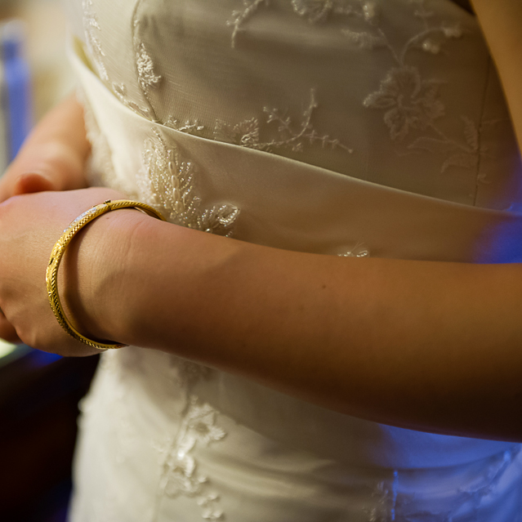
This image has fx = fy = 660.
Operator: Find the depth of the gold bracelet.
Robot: The camera sees the gold bracelet at a depth of 0.269 m.
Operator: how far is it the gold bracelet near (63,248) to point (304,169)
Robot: A string stretched from the gold bracelet near (63,248) to point (304,169) would measure 0.104 m.
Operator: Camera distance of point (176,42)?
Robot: The estimated depth of point (176,42) from the camera is 0.266 m.
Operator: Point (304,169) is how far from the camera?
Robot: The depth of point (304,169) is 0.271 m.
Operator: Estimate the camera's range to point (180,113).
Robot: In camera coordinates, point (180,113) has a depth of 0.280 m.
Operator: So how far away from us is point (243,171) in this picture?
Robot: The photo places point (243,171) at a depth of 0.280 m.
